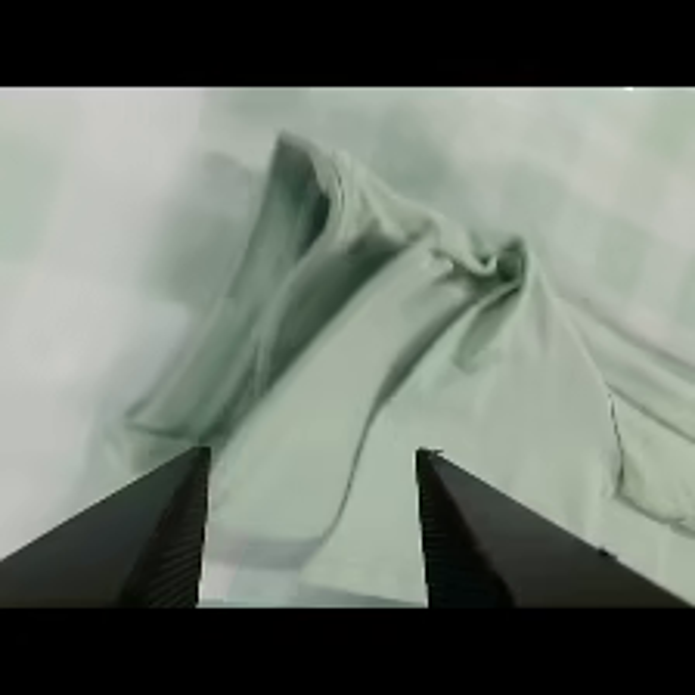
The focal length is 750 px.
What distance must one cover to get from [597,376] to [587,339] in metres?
0.025

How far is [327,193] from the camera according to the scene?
30.2 centimetres

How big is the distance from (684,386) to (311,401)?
0.270 metres

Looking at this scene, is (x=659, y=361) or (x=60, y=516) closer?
(x=60, y=516)

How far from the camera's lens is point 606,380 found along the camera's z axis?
426mm

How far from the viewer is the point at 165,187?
0.900ft

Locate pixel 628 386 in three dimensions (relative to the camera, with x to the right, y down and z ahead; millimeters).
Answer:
(178, 16, 437)

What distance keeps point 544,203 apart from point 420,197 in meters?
0.077

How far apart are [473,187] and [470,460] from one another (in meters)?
0.137

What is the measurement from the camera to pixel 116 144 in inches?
10.31

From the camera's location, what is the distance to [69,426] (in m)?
0.274

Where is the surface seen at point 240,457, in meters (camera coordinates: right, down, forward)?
(-0.034, 0.041, 0.308)

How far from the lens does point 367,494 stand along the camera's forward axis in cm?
35.4

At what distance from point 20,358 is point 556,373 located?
27.4 centimetres

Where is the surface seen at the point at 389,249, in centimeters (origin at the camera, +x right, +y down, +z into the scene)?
(2.9, -4.8, 32.5)

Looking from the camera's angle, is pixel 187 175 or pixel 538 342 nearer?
pixel 187 175

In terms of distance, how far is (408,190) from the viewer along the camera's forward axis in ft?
1.079

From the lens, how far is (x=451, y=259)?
346mm

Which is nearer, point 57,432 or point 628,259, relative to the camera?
point 57,432

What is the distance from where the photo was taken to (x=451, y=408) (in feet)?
1.215

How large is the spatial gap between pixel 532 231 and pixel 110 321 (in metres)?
0.214
